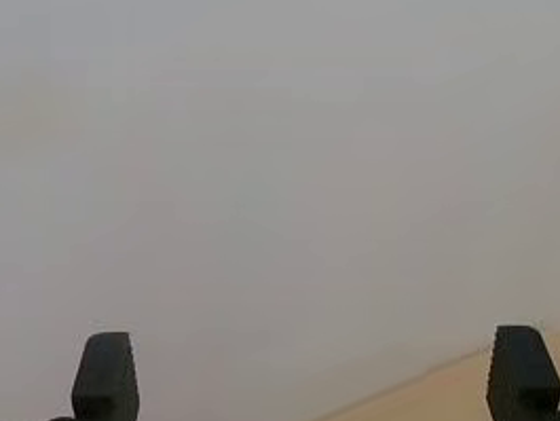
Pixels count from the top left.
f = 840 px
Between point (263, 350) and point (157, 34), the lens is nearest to point (157, 34).
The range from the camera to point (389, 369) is 19.8 in.
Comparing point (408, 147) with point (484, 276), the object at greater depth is point (484, 276).
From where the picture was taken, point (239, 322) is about 15.0 in away.
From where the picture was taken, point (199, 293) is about 13.9 in away.
